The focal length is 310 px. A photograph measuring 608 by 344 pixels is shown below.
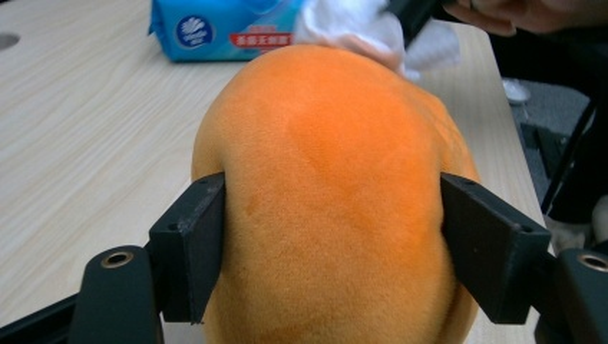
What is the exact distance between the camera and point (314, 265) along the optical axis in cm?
7.5

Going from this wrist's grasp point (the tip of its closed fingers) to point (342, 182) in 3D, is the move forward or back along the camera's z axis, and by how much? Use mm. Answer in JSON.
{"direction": "back", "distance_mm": 32}

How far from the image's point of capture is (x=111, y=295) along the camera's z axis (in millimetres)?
52

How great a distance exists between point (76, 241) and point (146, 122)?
0.348 ft

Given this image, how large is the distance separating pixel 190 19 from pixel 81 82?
0.114 m

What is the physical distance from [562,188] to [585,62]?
0.533 feet

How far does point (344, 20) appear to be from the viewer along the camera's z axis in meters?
0.132

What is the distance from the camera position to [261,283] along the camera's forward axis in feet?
0.248

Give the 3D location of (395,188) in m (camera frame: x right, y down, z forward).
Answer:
(0.024, 0.004, 0.082)

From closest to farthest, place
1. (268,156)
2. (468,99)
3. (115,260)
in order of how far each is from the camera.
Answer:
(115,260) → (268,156) → (468,99)

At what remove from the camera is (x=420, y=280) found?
3.07 inches

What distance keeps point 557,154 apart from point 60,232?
4.940ft

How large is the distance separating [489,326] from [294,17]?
27.5 centimetres

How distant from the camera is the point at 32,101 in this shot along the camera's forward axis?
0.258 metres

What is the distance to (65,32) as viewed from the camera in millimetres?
345

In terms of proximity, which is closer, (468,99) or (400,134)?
(400,134)

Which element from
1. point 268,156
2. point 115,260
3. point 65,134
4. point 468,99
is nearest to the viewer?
point 115,260

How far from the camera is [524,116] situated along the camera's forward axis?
1.358m

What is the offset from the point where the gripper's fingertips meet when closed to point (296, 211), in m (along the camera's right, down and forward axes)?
(-0.012, 0.002, -0.035)

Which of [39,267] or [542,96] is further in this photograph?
[542,96]

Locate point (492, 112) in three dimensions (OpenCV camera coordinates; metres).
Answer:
(0.168, -0.053, 0.276)

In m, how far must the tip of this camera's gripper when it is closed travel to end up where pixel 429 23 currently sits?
0.099

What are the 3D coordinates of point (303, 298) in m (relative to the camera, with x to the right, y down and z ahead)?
(0.000, 0.030, 0.073)

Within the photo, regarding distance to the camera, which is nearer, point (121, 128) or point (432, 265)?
point (432, 265)

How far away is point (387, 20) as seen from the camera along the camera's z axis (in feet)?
0.423

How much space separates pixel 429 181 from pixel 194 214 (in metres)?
0.062

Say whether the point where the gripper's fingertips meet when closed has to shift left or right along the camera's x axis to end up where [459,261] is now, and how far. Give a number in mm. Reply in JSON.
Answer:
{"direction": "right", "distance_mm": 32}
